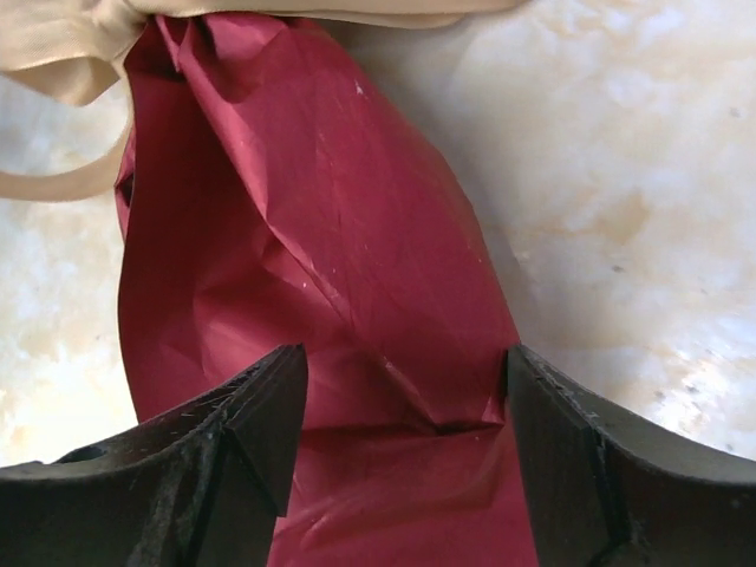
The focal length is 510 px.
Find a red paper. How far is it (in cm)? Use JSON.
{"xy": [306, 242], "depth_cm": 14.4}
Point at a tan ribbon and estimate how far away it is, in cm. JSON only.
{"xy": [66, 40], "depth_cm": 17.4}
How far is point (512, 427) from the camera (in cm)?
14.7
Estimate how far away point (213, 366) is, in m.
0.18
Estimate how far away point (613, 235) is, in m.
0.18
